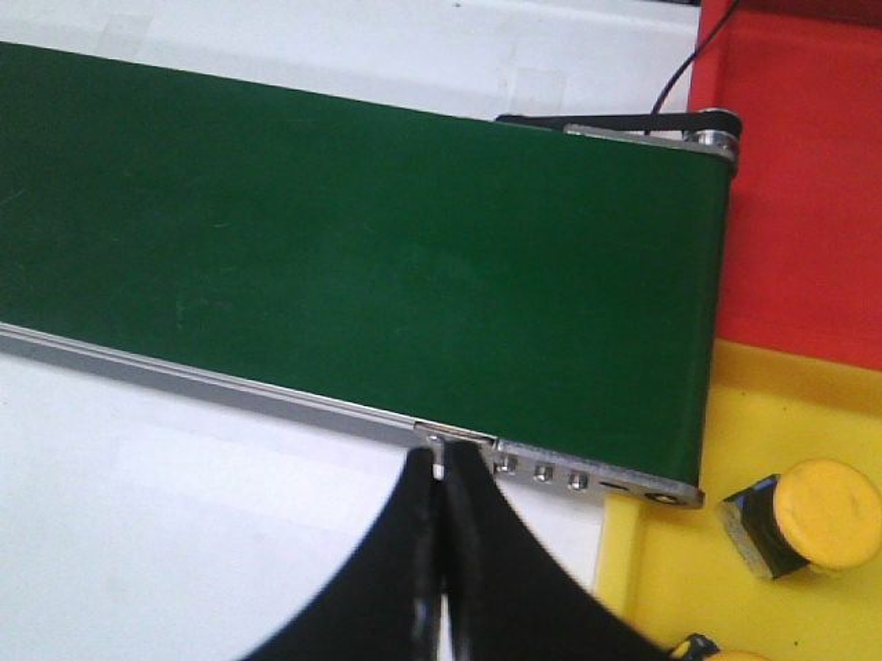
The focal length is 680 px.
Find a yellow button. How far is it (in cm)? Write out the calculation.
Location: (828, 506)
Edges: (827, 459), (827, 568)
Size in the image = 568 - 459 = 109 px
Physical size: about 3.8 cm
Distance = focal length * physical size / size in the image = 680 * 3.8 / 109 = 23.7 cm
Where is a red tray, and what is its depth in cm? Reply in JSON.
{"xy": [794, 65], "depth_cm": 40.9}
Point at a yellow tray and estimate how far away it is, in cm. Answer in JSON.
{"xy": [671, 574], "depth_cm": 30.8}
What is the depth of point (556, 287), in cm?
29.1
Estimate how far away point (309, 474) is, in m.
0.34
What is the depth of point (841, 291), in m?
0.35
